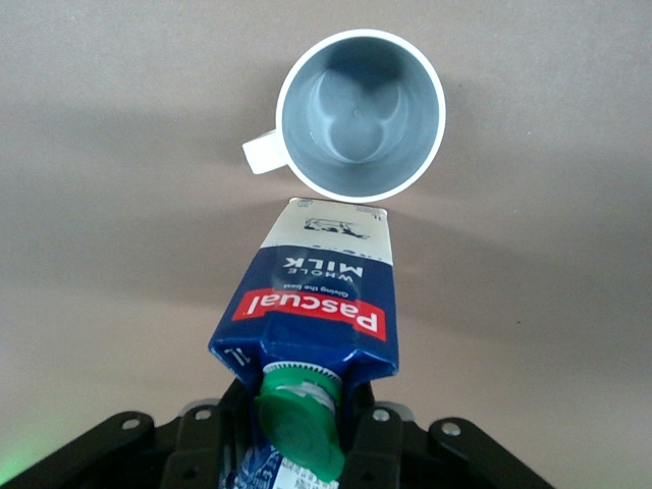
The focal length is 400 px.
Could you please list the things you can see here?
I can see a mug, a milk carton with a cap, and a black gripper.
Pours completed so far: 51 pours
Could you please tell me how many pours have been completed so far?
51 pours
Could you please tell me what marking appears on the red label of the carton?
The red label has the word "Pascual" in white letters.
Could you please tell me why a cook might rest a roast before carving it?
Resting a roast helps the meat keep more of its juices when it is carved.
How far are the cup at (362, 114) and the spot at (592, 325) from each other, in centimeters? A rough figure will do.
roughly 26 centimeters
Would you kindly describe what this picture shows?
A black gripper is at a blue and white milk carton with a green cap, with an empty-looking white mug standing just beyond it on a plain surface.
